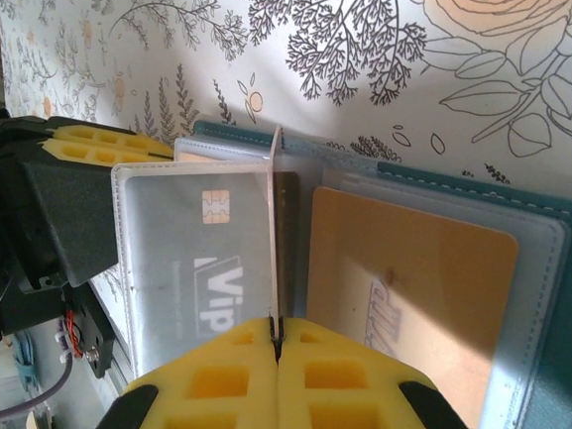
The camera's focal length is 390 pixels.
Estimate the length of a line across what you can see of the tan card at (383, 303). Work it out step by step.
Physical size ≈ 5.8 cm
Opposite edges: (308, 284), (499, 334)
Size in the image = √((499 − 308)² + (334 − 284)²) = 197 px
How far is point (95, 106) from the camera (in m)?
0.268
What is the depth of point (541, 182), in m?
0.085
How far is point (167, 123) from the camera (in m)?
0.201
